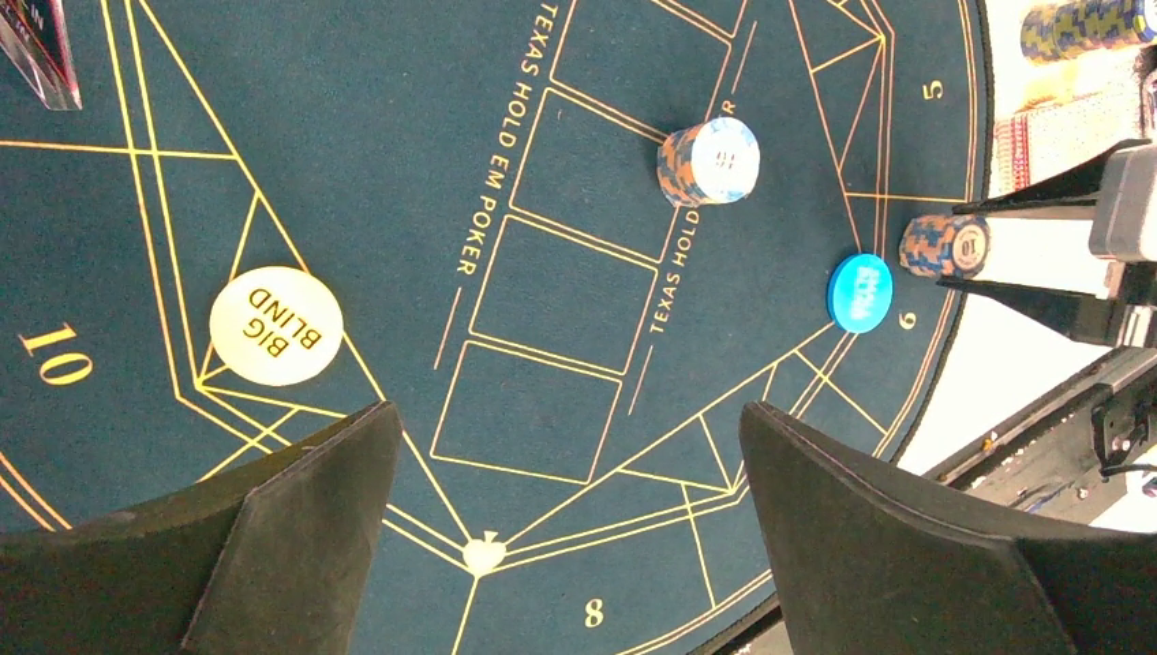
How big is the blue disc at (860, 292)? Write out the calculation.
Real span ≈ 5.0 cm
Endpoints: (857, 333), (863, 254)
Apparent span = √((863 − 857)² + (333 − 254)²) = 79 px
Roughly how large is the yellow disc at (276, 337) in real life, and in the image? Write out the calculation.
Real span ≈ 5.0 cm
Endpoints: (276, 266), (276, 385)
Apparent span = 385 − 266 = 119 px
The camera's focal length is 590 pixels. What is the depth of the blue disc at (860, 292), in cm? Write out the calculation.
Distance = focal length × real span / apparent span = 590 × 5.0 / 79 = 37.3 cm
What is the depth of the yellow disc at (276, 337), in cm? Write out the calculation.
Distance = focal length × real span / apparent span = 590 × 5.0 / 119 = 24.8 cm
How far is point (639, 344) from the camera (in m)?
0.32
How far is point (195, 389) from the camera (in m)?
0.24
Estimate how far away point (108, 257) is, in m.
0.22
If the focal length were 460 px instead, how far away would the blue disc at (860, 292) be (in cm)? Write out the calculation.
Distance = focal length × real span / apparent span = 460 × 5.0 / 79 = 29.1 cm
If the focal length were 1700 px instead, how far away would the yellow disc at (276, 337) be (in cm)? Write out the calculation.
Distance = focal length × real span / apparent span = 1700 × 5.0 / 119 = 71.4 cm
